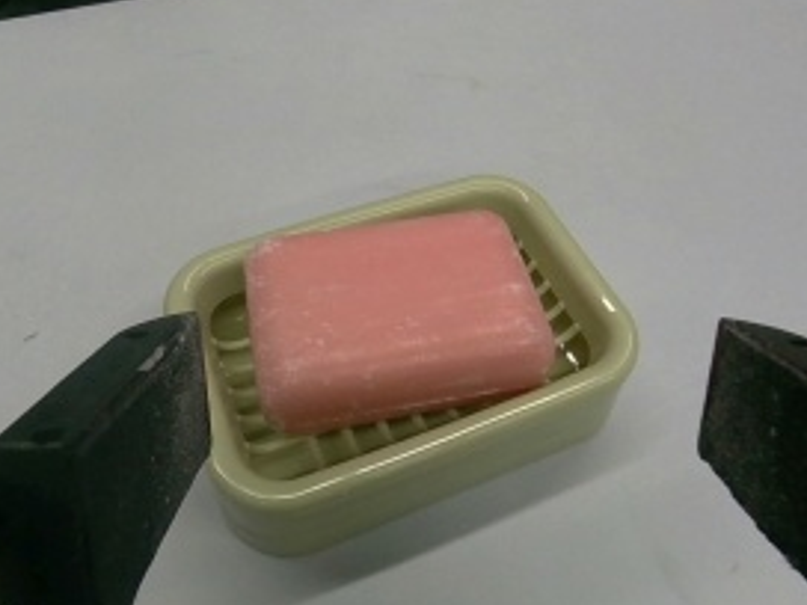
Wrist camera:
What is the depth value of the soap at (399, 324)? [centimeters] About 16.2 centimeters
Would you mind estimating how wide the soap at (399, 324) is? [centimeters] About 5.2 centimeters
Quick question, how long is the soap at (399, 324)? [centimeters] About 7.3 centimeters
